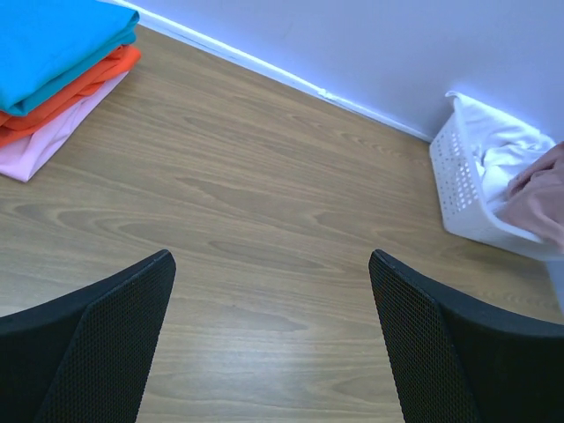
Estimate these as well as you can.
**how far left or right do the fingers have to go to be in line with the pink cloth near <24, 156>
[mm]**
left by 245 mm

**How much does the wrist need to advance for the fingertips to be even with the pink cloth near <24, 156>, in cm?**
17.4 cm

